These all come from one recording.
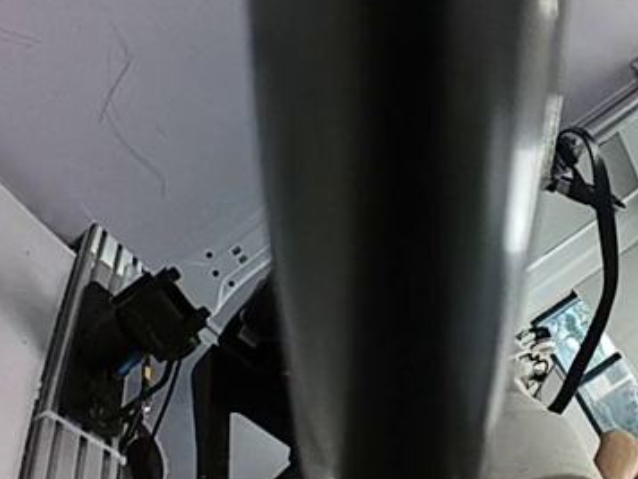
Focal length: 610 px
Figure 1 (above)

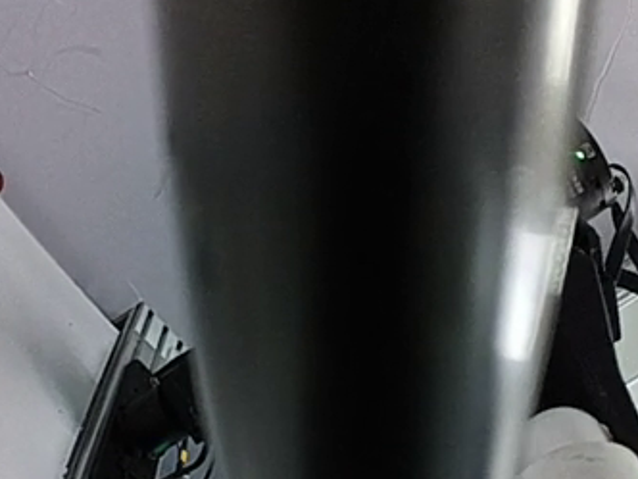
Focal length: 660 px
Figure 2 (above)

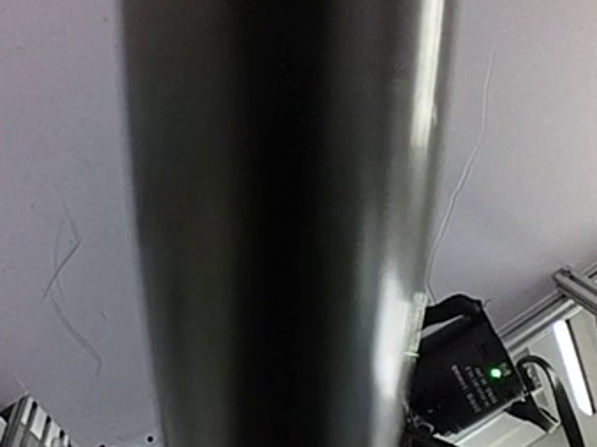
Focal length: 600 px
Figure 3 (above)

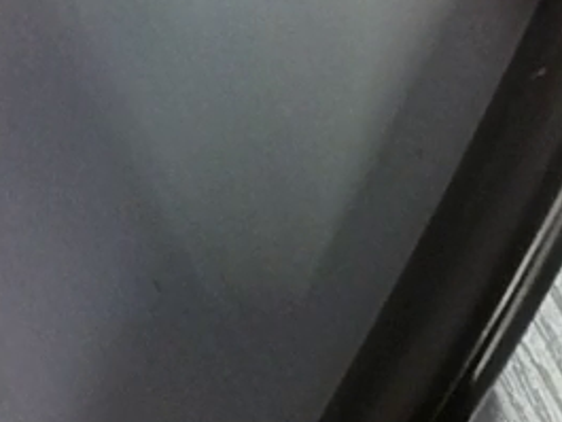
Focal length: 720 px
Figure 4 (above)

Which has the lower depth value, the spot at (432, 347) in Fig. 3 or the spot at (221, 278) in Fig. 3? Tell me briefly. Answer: The spot at (221, 278) in Fig. 3 is nearer the lens.
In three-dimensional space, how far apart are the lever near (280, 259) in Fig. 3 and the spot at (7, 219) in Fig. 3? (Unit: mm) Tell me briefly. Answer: 686 mm or so.
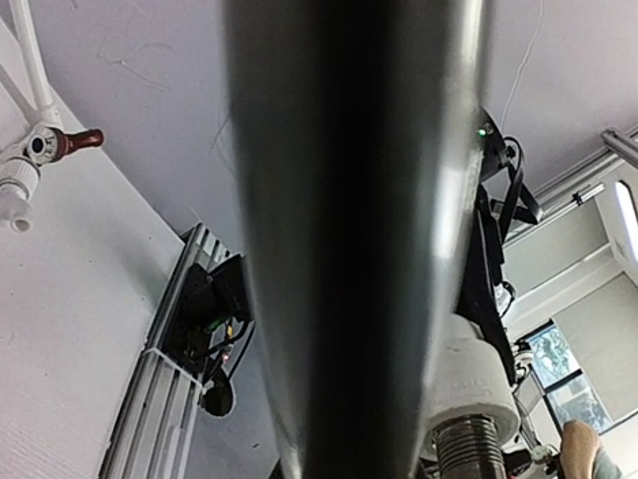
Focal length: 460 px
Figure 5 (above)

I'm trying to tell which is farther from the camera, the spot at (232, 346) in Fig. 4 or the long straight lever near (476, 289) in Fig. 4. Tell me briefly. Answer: Looks like the spot at (232, 346) in Fig. 4.
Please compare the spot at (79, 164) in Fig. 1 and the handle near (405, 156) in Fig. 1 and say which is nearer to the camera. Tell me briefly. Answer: Looks like the handle near (405, 156) in Fig. 1.
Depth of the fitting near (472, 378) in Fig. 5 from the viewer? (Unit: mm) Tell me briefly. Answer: 138 mm, roughly.
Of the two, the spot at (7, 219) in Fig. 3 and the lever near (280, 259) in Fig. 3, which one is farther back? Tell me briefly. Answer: It's the spot at (7, 219) in Fig. 3.
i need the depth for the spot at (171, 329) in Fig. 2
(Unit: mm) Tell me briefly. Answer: 823 mm or so.
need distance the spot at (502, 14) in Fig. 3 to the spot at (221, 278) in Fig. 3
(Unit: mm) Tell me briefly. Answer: Approximately 744 mm.
